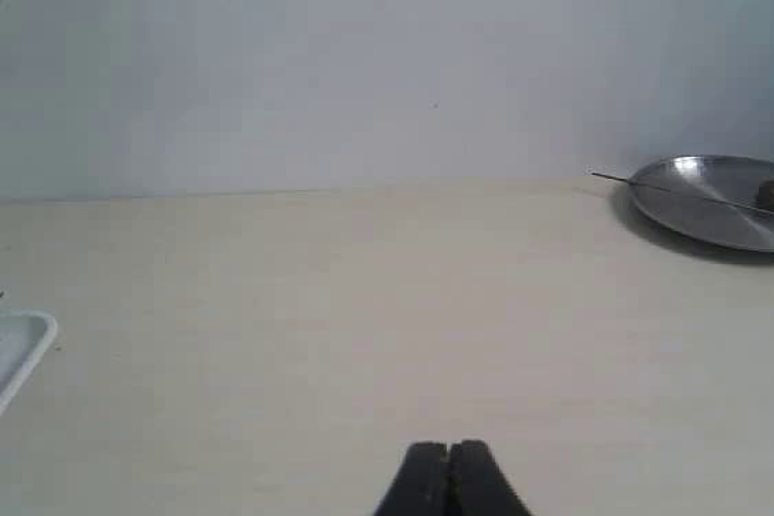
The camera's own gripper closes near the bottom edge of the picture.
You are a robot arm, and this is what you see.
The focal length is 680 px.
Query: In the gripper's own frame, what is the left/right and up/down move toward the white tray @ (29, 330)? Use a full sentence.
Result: To center the white tray @ (29, 330) on the tool axis, the gripper moves 0.276 meters left and 0.106 meters down.
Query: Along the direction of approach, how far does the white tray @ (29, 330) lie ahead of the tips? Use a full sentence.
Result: The gripper's remaining advance to be level with the white tray @ (29, 330) is 0.333 meters.
